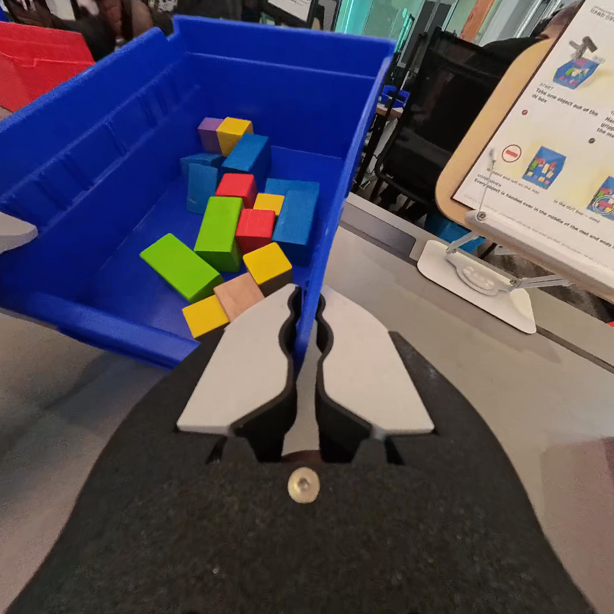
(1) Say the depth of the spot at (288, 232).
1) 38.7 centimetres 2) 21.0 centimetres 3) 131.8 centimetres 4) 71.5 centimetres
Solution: 2
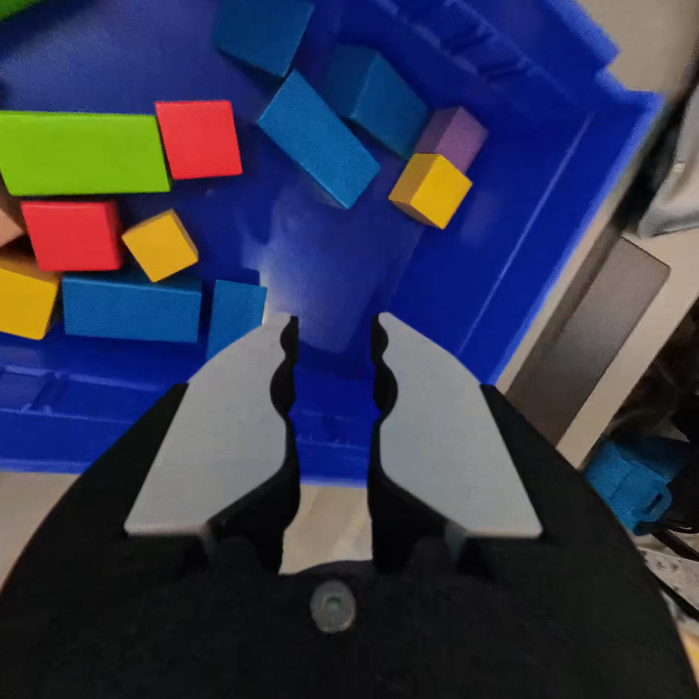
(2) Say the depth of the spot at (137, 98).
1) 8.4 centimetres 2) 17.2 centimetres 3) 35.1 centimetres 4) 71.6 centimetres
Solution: 2
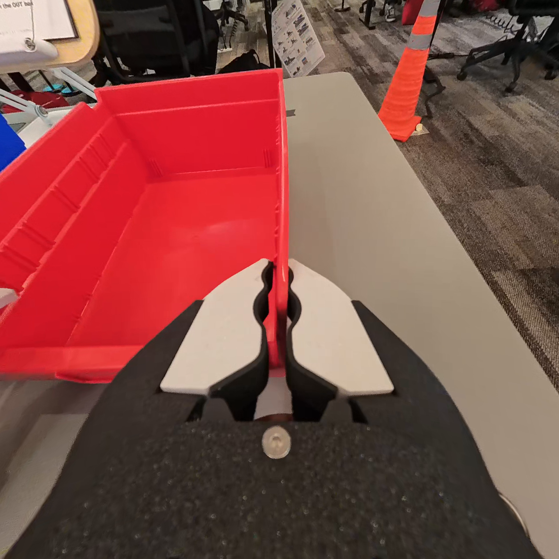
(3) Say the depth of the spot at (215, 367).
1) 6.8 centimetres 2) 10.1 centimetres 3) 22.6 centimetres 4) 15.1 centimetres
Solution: 1
